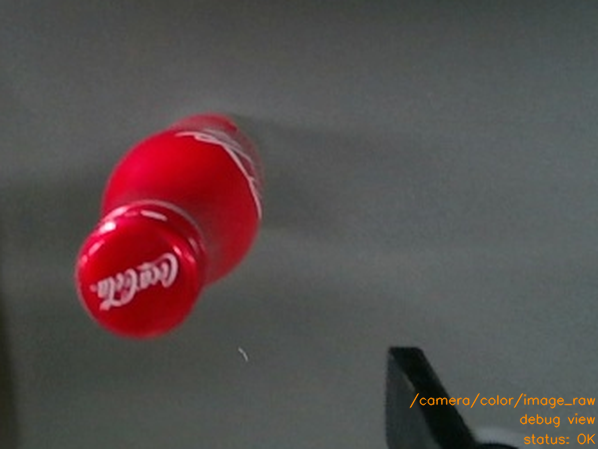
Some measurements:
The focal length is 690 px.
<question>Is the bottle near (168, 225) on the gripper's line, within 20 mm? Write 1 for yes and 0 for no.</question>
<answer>0</answer>
